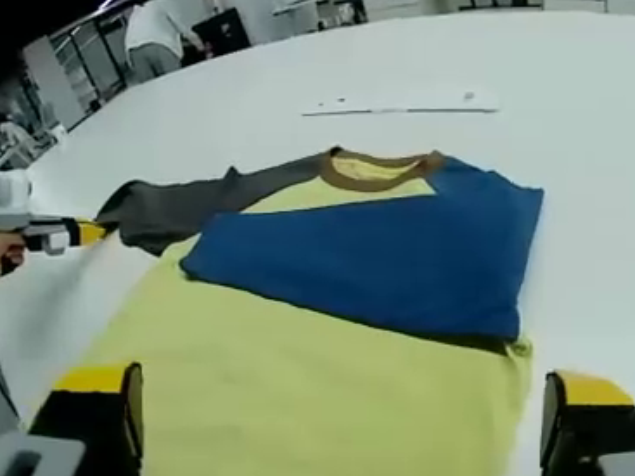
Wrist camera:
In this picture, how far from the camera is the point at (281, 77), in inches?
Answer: 30.0 inches
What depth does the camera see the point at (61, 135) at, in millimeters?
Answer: 1330 millimeters
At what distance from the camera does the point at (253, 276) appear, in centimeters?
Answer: 30.7 centimeters
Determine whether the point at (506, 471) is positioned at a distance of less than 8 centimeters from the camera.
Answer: no
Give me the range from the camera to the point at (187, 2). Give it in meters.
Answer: 2.478 meters
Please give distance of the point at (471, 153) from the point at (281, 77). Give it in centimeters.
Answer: 55.8 centimeters
